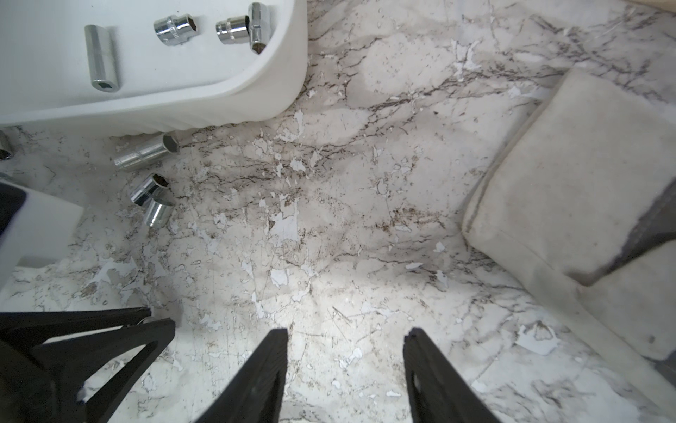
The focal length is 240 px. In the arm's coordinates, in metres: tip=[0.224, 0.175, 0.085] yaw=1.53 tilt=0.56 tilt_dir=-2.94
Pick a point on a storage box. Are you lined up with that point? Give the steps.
Storage box: pixel (183, 109)
Where the gripper would land: (356, 292)
Gap right in the image: about -0.100 m
Gap up in the image: about 0.109 m
Image right, in the arm's axes = (cos(yaw), sin(yaw)) = (cos(1.53), sin(1.53)) = (0.041, 0.999)
Image up, in the arm's axes = (-sin(yaw), cos(yaw)) = (-0.999, 0.041)
Move = gap right * image right + gap up * image up = -0.100 * (0.041, 0.999) + 0.109 * (-0.999, 0.041) = (-0.113, -0.095) m
Target = tip + move = (0.224, 0.175) + (-0.113, -0.095) = (0.111, 0.080) m
Distance to move = sqrt((-0.113)^2 + (-0.095)^2) = 0.148 m
Lined up (within 0.02 m)? 0.148 >= 0.02, so no
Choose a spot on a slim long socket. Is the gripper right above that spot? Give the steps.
Slim long socket: pixel (101, 56)
Where the gripper would land: (356, 292)
Gap right in the image: about -0.218 m
Gap up in the image: about 0.179 m
Image right, in the arm's axes = (cos(yaw), sin(yaw)) = (cos(1.53), sin(1.53)) = (0.041, 0.999)
Image up, in the arm's axes = (-sin(yaw), cos(yaw)) = (-0.999, 0.041)
Move = gap right * image right + gap up * image up = -0.218 * (0.041, 0.999) + 0.179 * (-0.999, 0.041) = (-0.188, -0.210) m
Target = tip + move = (0.224, 0.175) + (-0.188, -0.210) = (0.036, -0.035) m
Distance to move = sqrt((-0.188)^2 + (-0.210)^2) = 0.282 m
Lined up (within 0.02 m)? 0.282 >= 0.02, so no
